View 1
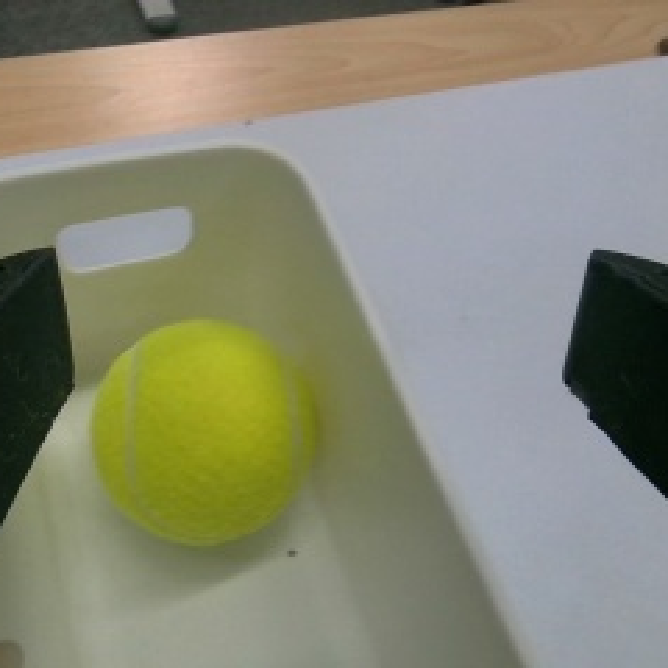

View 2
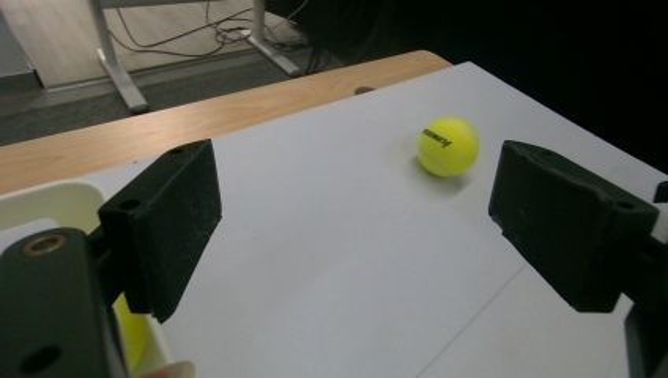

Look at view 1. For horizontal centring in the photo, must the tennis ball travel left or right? right
